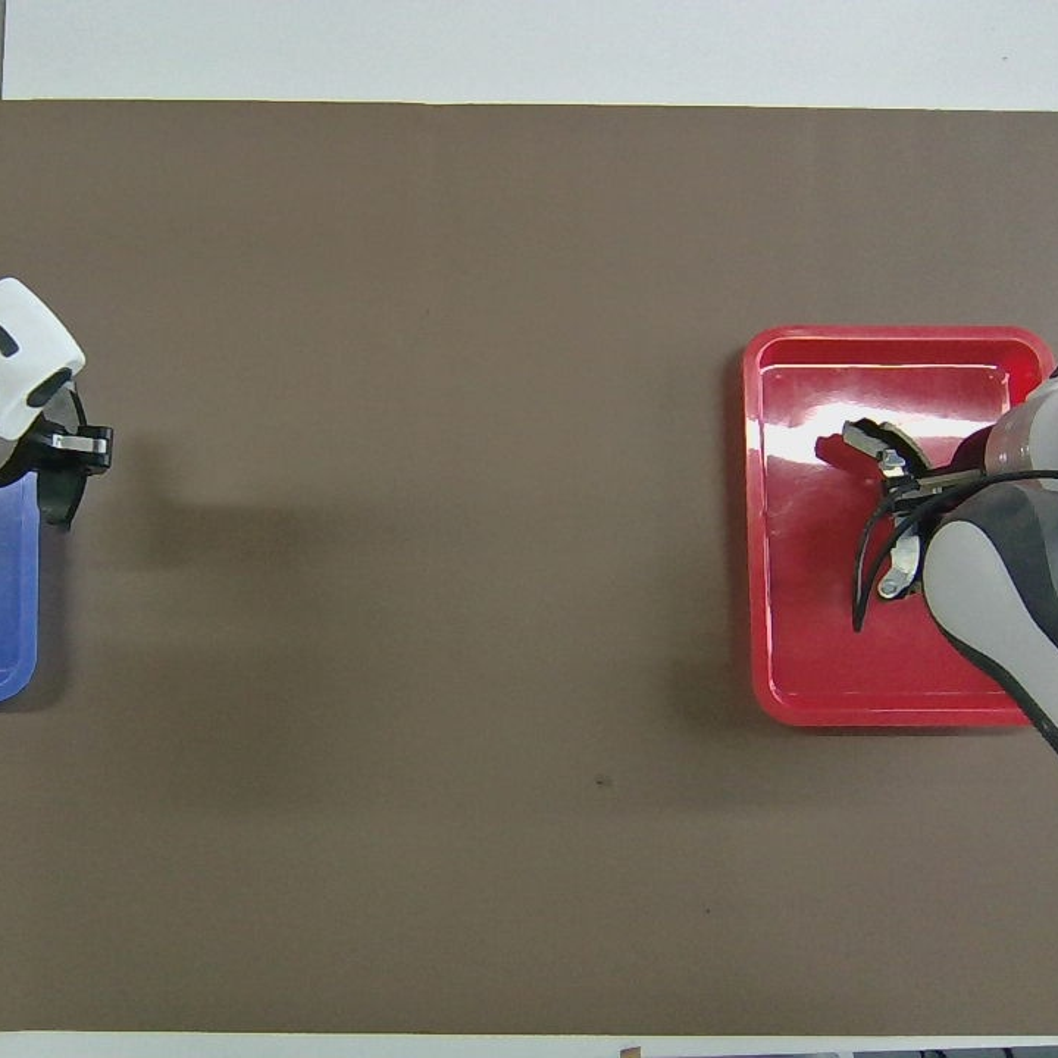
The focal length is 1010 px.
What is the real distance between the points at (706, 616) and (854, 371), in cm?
25.2
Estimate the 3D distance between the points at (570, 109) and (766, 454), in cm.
35.3
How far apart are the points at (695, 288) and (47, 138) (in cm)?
58.8
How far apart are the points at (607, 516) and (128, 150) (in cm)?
53.1
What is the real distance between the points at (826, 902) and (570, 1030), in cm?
23.3
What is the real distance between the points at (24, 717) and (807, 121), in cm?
85.5
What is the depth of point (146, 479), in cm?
86.6
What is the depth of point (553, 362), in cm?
87.7
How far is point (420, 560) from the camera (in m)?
0.85
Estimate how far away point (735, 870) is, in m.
0.82
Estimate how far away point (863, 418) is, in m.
0.84
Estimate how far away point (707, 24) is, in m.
0.92
